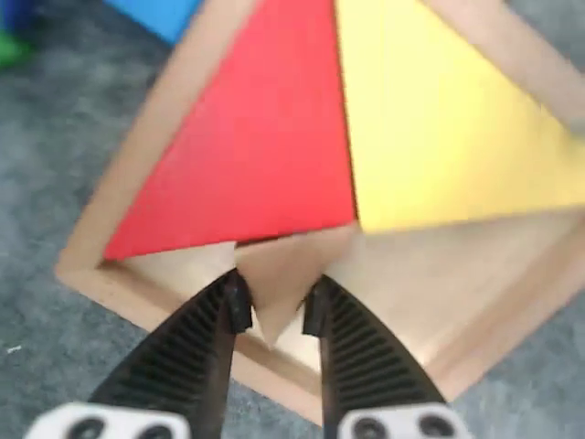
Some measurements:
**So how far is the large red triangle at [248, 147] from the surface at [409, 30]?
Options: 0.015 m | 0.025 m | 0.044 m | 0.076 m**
0.044 m

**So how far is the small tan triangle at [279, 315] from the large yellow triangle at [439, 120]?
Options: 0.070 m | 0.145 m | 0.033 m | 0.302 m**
0.070 m

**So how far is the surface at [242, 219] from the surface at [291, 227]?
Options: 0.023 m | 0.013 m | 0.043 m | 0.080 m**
0.013 m

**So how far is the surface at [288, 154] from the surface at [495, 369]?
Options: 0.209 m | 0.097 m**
0.097 m

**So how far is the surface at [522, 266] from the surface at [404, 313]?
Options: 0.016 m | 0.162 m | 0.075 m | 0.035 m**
0.035 m

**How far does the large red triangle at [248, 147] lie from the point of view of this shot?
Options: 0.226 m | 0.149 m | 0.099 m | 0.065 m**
0.099 m

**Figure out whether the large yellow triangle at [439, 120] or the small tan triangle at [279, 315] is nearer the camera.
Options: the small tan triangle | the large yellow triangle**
the large yellow triangle

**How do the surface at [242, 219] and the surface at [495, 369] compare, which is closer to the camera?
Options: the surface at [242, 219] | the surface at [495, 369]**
the surface at [242, 219]

